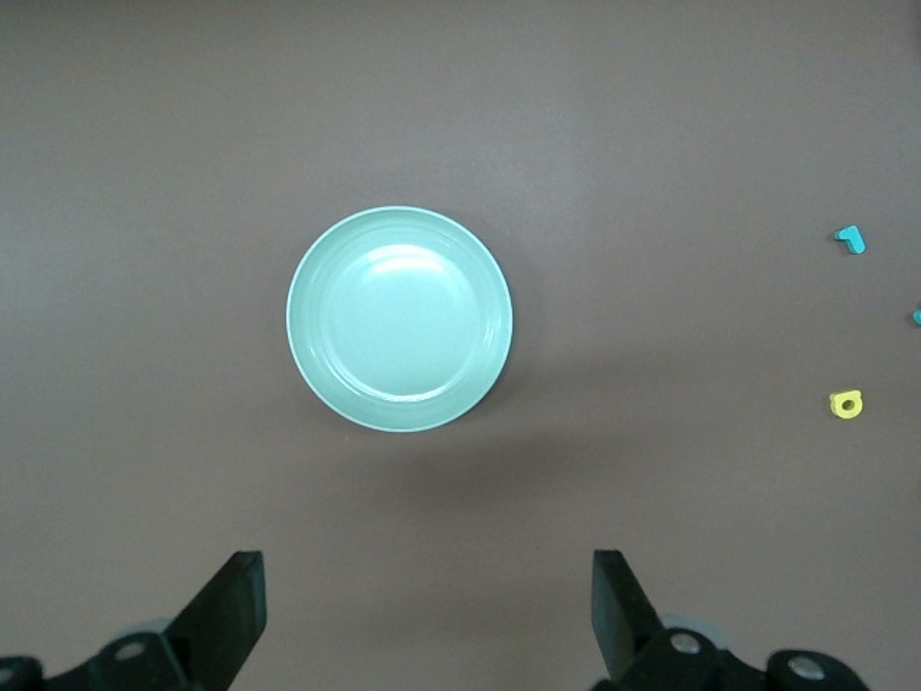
The breadth of the green plate is about 196 mm.
